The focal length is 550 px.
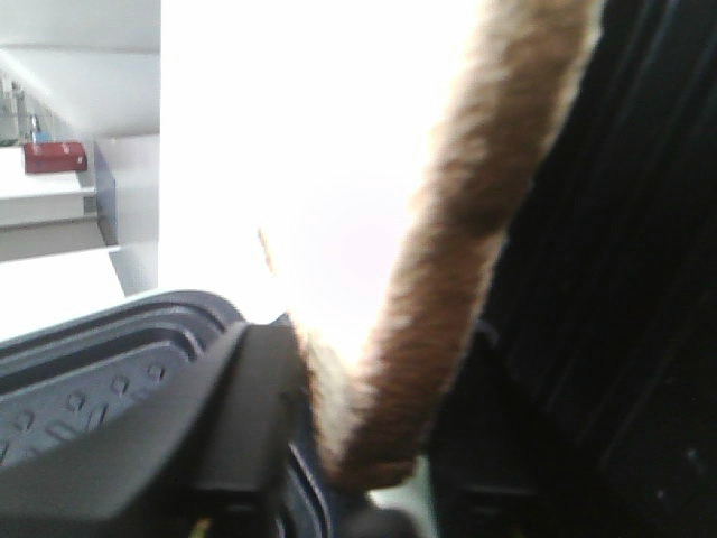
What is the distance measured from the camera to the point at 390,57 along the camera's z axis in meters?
0.065

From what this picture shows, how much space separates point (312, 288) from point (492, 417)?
0.036 m

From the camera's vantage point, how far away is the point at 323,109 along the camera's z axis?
8.3 cm

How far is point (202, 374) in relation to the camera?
0.303ft

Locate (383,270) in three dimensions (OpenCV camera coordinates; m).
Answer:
(0.003, 0.003, 0.072)

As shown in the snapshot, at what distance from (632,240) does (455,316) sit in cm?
4.5

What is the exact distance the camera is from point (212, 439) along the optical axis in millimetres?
83

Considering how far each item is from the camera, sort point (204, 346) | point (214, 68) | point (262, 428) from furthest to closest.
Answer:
point (214, 68), point (204, 346), point (262, 428)

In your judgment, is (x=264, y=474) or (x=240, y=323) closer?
(x=264, y=474)

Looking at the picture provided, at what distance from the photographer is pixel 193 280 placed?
1.720 feet

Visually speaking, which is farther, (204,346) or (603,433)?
(204,346)

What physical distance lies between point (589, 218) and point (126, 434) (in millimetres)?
86

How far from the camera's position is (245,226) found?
39.4 cm

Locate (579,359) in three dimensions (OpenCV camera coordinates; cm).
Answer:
(4.4, 2.3, 11.1)

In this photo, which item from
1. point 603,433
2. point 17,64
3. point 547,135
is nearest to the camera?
point 547,135

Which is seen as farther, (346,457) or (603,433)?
(603,433)

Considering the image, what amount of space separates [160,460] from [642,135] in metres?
0.089

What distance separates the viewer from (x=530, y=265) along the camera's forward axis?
11.8 cm

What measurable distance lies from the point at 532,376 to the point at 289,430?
60mm

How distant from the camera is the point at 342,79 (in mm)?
76

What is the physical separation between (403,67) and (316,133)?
2.7 cm

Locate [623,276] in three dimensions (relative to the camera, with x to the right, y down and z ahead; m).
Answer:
(0.048, 0.006, 0.101)

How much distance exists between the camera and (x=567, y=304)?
111 mm
